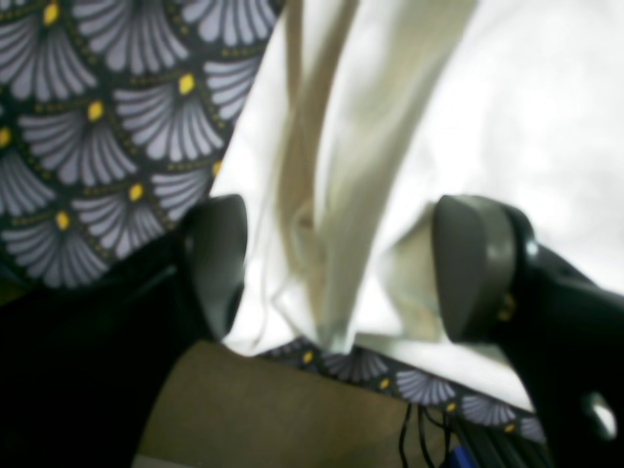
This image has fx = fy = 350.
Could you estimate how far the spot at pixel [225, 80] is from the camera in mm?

The depth is 111 mm.

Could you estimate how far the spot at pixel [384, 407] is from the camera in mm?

The depth is 1098 mm.

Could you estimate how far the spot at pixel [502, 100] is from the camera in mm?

The depth is 104 mm.

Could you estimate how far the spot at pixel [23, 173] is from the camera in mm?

The depth is 118 mm.

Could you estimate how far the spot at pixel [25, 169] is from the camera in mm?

The depth is 118 mm.

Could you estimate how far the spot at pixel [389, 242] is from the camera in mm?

The depth is 108 mm.

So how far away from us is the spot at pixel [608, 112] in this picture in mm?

The depth is 107 mm.

